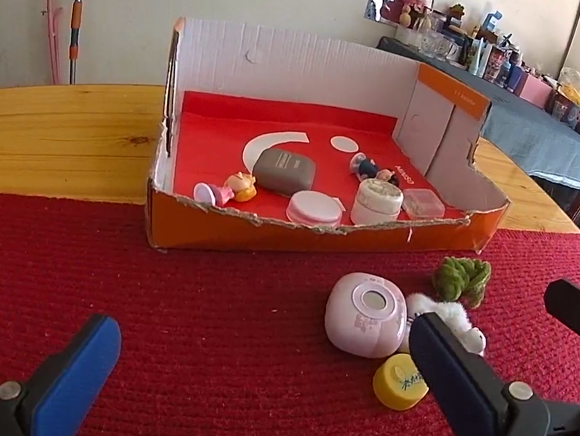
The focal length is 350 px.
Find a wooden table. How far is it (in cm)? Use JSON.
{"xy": [34, 138], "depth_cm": 29.5}
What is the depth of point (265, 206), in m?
0.256
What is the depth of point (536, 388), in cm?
16.2
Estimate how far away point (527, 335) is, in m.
0.200
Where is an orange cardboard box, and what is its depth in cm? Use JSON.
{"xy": [320, 231], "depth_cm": 18.8}
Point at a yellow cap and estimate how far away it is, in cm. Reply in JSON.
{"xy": [400, 381], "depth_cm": 15.3}
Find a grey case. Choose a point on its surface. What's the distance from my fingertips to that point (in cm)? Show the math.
Where the fingertips would meet: pixel (263, 306), depth: about 13.1 cm
Grey case: pixel (283, 171), depth: about 26.9 cm
Ahead = object depth - fingertip depth = 26.9 - 13.1 = 13.8 cm
Right of the fingertips: about 1.5 cm
Down from the fingertips: about -6.9 cm
Distance = sqrt(ahead^2 + right^2 + down^2) = sqrt(13.8^2 + 1.5^2 + (-6.9)^2) = 15.5 cm
